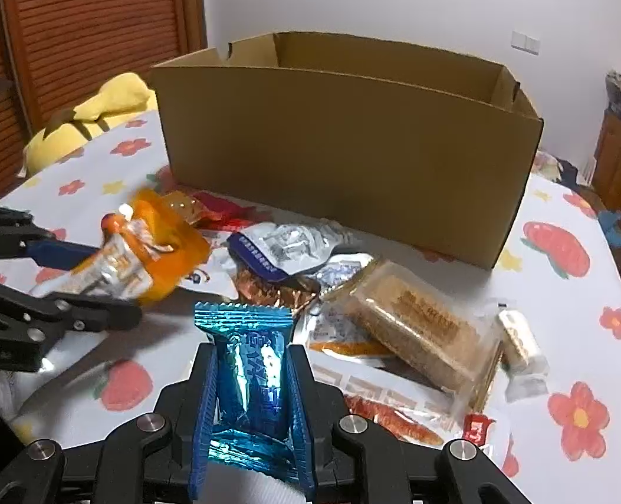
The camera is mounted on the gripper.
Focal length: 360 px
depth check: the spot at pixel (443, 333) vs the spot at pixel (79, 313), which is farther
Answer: The spot at pixel (443, 333).
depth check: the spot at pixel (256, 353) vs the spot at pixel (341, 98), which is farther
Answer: The spot at pixel (341, 98).
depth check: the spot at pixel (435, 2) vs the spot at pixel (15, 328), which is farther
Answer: The spot at pixel (435, 2).
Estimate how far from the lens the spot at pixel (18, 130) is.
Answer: 26.9 inches.
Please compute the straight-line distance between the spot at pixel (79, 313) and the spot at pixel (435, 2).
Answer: 84.3 inches.
